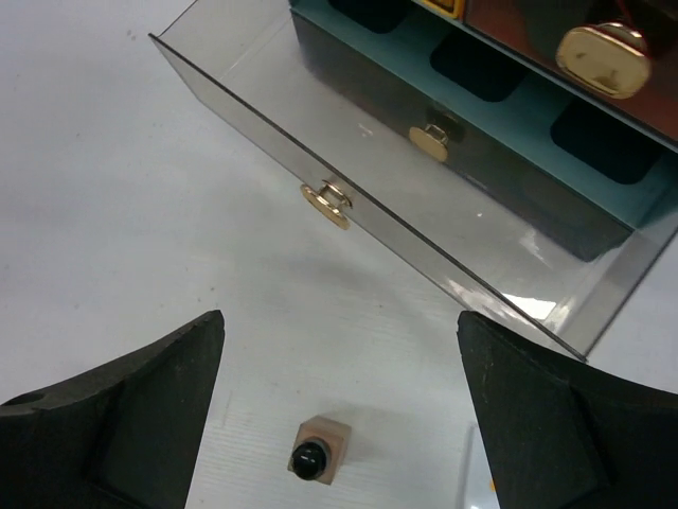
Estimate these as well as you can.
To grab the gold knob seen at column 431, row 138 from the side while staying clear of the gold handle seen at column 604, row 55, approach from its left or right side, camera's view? left
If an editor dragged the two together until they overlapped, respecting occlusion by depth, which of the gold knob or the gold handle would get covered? the gold knob
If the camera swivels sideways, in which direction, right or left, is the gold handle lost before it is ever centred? left
